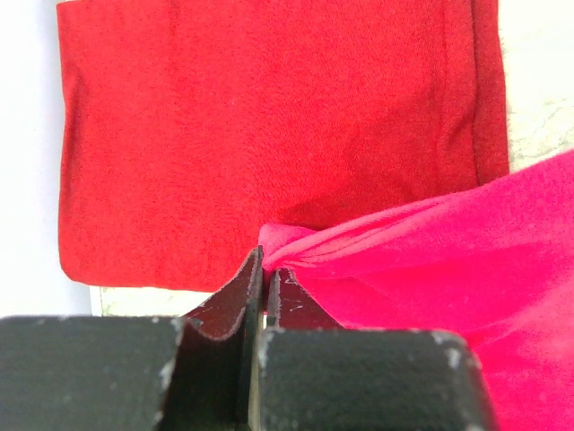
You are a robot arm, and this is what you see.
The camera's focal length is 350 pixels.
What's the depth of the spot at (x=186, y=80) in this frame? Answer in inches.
8.4
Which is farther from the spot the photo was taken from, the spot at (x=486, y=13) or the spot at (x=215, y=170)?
spot at (x=215, y=170)
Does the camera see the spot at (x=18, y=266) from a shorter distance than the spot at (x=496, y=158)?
no
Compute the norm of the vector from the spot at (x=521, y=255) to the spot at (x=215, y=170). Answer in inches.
6.0
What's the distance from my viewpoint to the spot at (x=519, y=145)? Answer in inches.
6.4
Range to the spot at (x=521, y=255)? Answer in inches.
5.6
